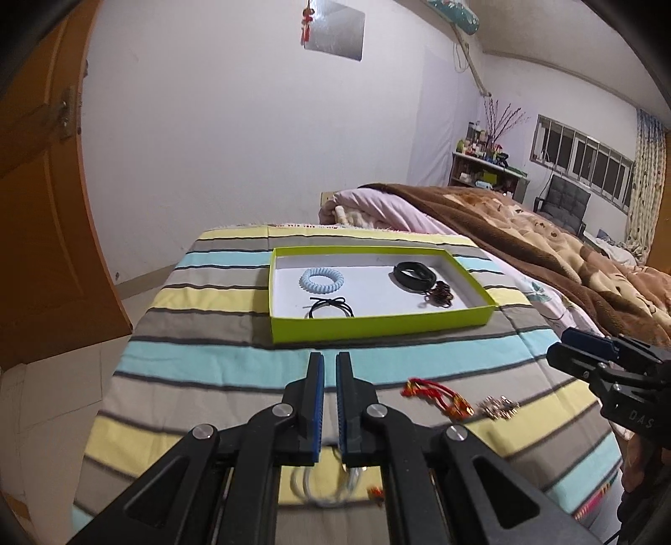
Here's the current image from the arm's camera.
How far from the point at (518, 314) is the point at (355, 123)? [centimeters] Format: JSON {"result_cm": 147.8}
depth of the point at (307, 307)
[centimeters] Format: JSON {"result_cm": 30.4}
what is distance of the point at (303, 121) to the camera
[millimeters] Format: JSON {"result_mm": 1151}
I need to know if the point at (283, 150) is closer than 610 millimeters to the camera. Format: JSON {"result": false}
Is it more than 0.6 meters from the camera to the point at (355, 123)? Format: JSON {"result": true}
